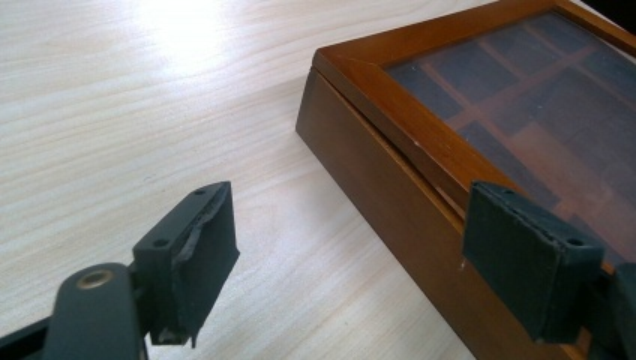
camera to point [431, 260] distance pls
(Unit: inches)
6.2
So how much further back is point [618, 71] than point [276, 347], then? (Unit: inches)
3.6
Camera-to-point [524, 99] range? (Unit: inches)
7.6
Estimate the distance between the camera and point [507, 276]. (Unit: inches)
3.0
If you stretched a string from point [618, 71] straight to point [348, 42], how long would it be? (Unit: inches)
8.3
What is the distance between point [366, 77] and point [431, 260], measured point to point? (Unit: inches)
3.8
